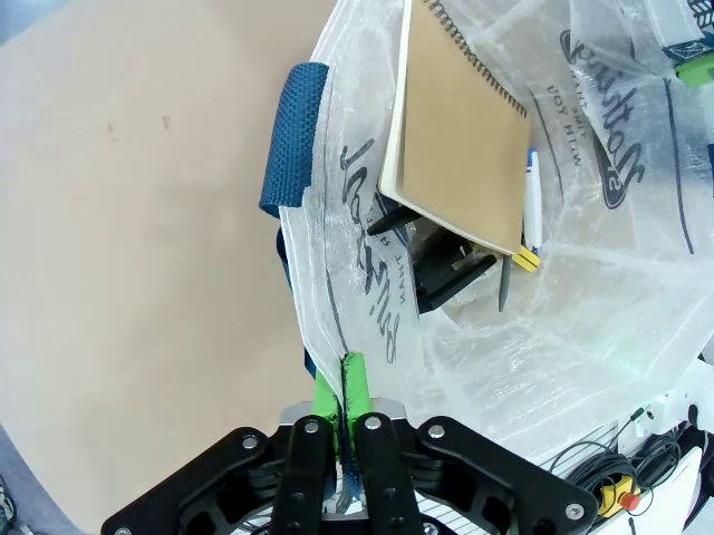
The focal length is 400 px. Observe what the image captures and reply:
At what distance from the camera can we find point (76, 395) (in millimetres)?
348

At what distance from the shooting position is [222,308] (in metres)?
0.362

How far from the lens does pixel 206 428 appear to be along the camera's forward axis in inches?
14.87

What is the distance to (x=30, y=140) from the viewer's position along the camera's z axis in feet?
0.984

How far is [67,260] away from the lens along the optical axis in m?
0.328

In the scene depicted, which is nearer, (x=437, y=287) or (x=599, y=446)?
(x=437, y=287)

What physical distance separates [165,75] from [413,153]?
0.875ft

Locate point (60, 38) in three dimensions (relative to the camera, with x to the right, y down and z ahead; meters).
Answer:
(-0.308, -0.244, 0.285)

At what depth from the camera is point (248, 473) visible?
9.3 centimetres

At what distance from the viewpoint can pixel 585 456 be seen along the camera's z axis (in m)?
0.655

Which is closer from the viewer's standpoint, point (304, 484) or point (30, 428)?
point (304, 484)

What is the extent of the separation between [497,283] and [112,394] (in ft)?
1.331

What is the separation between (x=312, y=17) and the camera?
1.081ft

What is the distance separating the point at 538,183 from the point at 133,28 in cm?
42.0

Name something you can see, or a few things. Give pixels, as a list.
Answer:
- navy handle [292, 138]
- brown spiral notebook [457, 146]

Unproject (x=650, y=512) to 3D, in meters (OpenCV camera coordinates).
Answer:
(0.730, 0.595, 0.675)

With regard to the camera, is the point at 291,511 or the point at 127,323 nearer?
the point at 291,511

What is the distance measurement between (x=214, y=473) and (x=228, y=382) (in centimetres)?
30.7
